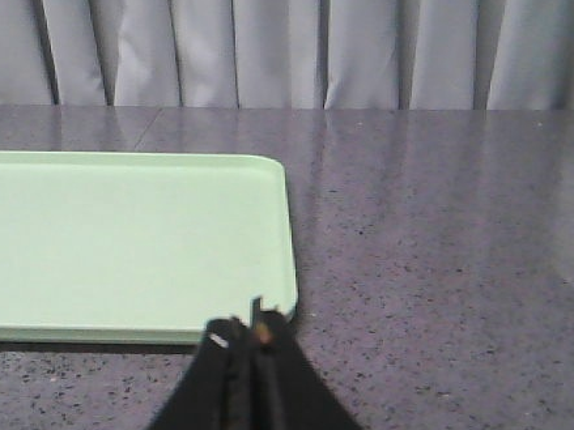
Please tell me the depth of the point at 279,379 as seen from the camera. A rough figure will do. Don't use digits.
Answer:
nine centimetres
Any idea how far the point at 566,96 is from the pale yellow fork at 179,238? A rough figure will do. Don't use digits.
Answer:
pale yellow fork not found
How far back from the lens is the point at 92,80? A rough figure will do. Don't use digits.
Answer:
seventy-five centimetres
